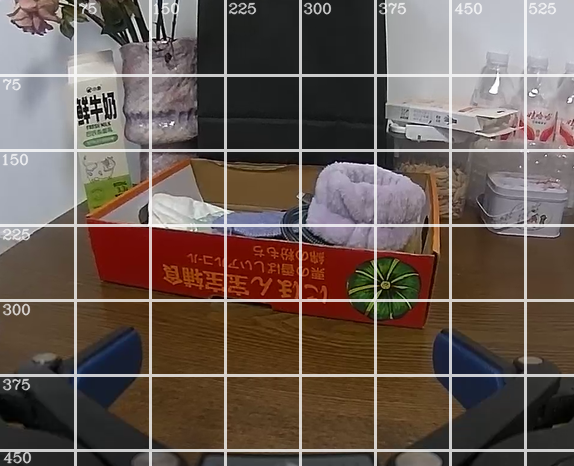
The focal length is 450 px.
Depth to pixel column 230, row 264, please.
375 mm

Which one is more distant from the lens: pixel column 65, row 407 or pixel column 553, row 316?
Pixel column 553, row 316

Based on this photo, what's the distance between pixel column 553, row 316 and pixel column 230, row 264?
297 mm

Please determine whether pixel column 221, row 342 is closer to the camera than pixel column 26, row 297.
Yes

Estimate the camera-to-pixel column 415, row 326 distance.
353 mm

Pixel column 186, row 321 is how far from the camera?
373 mm

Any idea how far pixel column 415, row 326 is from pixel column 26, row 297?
382 mm

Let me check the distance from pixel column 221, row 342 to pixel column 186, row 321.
44 mm

